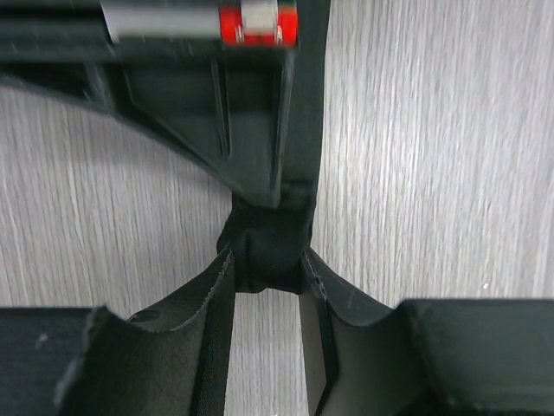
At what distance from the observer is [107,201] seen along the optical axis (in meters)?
0.179

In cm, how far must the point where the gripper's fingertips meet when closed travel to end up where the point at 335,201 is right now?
5.0

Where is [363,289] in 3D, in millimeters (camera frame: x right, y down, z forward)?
(48, 44, 188)

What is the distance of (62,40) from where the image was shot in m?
0.094

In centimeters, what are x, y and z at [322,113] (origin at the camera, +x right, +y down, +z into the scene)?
(2.2, -4.7, 16.6)

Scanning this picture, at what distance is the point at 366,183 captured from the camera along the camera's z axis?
177mm

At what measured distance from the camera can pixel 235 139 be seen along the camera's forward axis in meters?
0.133

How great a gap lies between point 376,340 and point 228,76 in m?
0.101

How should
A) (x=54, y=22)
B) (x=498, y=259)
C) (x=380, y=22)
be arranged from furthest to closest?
(x=498, y=259)
(x=380, y=22)
(x=54, y=22)

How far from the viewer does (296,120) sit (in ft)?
0.527

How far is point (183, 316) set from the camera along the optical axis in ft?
0.243

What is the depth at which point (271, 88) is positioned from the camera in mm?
121

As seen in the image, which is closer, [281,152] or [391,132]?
[281,152]

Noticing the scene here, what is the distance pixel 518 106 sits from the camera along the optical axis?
0.170 metres

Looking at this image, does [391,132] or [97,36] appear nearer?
[97,36]

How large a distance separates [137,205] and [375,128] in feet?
0.427

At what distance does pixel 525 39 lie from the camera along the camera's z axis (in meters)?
0.164

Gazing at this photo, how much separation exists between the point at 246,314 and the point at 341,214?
76 millimetres

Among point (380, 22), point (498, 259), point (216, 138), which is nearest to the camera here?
point (216, 138)

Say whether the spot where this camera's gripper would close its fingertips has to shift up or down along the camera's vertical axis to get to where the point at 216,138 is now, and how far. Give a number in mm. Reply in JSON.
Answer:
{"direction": "up", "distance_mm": 46}

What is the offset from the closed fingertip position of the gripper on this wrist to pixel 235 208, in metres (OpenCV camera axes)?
(-0.017, -0.019, 0.016)

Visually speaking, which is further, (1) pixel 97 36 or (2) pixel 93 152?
(2) pixel 93 152

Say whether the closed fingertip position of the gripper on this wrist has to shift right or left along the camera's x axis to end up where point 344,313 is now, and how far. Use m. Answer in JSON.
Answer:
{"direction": "right", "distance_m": 0.018}

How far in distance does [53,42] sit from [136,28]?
2.6 centimetres

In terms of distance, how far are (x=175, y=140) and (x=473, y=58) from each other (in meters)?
0.148

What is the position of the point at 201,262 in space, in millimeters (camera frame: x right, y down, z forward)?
(-42, 28, 185)

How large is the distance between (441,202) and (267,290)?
0.105 meters
